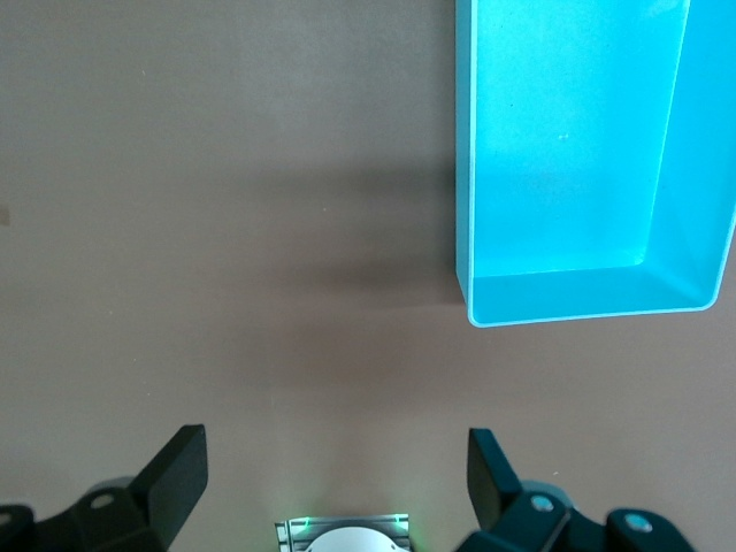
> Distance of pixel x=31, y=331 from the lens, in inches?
20.7 inches
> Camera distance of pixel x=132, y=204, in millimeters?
474 millimeters
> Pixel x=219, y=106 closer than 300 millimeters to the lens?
no
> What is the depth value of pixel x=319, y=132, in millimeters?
452 millimeters
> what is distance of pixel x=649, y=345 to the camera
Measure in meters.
0.556 meters
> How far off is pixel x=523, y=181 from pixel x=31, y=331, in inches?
23.4 inches
